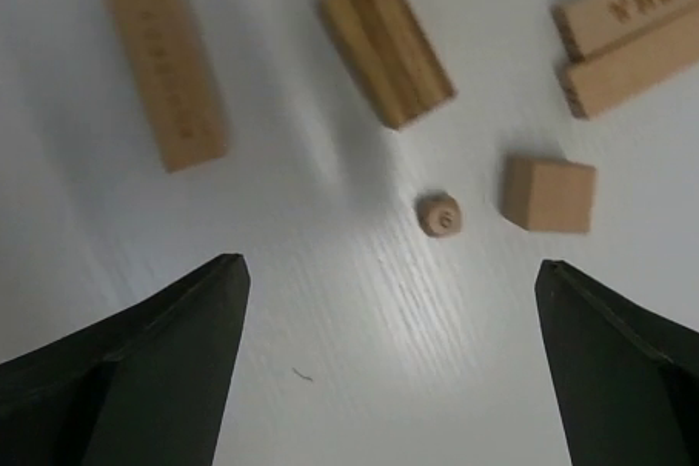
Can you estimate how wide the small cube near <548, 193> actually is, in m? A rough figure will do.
About 0.04 metres
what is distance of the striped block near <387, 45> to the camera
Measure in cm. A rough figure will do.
About 24 centimetres
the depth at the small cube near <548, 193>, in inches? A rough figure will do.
About 10 inches
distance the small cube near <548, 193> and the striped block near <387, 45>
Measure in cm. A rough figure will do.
About 9 centimetres
